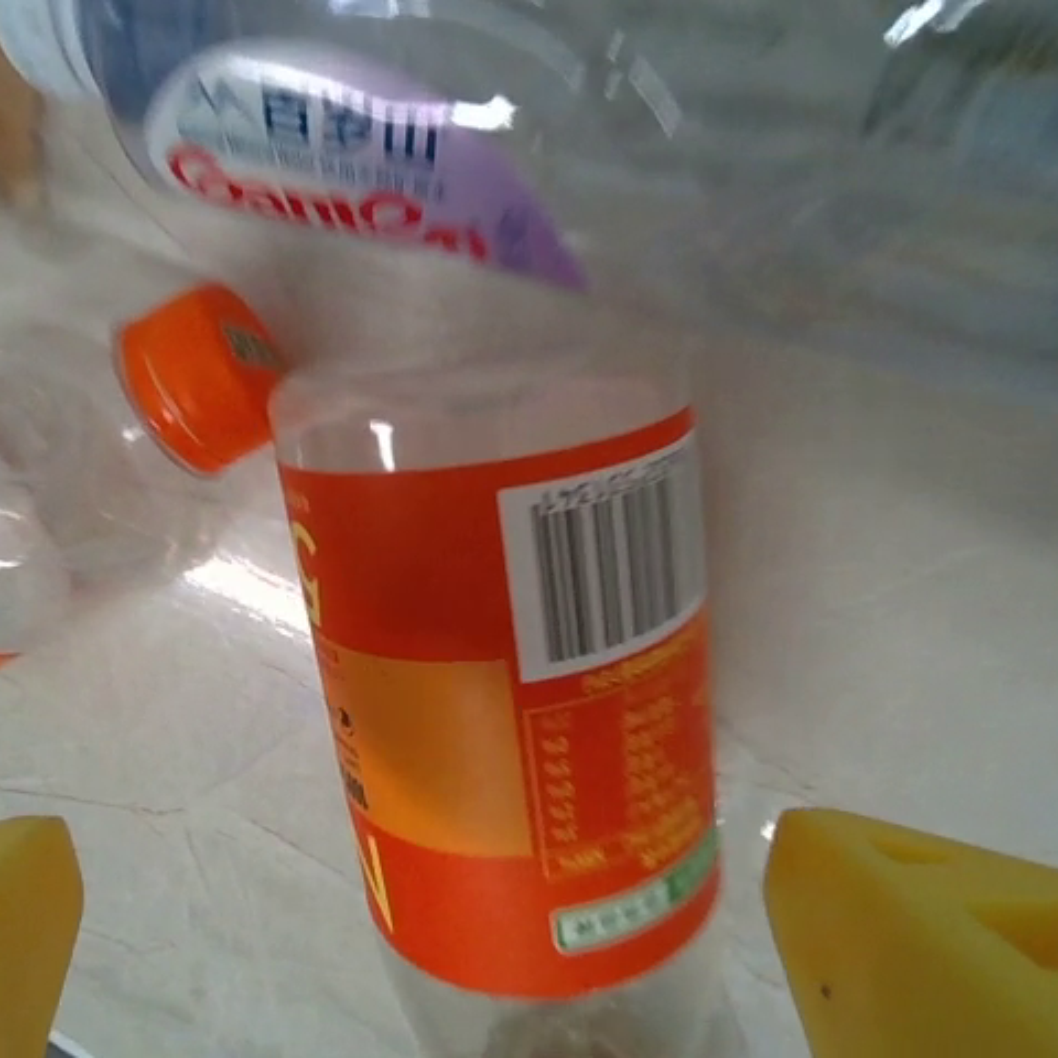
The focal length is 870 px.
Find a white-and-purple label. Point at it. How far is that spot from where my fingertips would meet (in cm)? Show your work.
Where the fingertips would meet: at (420, 858), depth ≈ 9.3 cm
White-and-purple label: at (351, 153), depth ≈ 10.7 cm
Ahead = object depth - fingertip depth = 10.7 - 9.3 = 1.4 cm
Right of the fingertips ≈ -0.8 cm
Down from the fingertips ≈ -8.2 cm
Distance = sqrt(ahead^2 + right^2 + down^2) = sqrt(1.4^2 + (-0.8)^2 + (-8.2)^2) = 8.4 cm
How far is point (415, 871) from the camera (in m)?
0.12
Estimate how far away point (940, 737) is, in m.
0.15
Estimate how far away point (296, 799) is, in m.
0.19
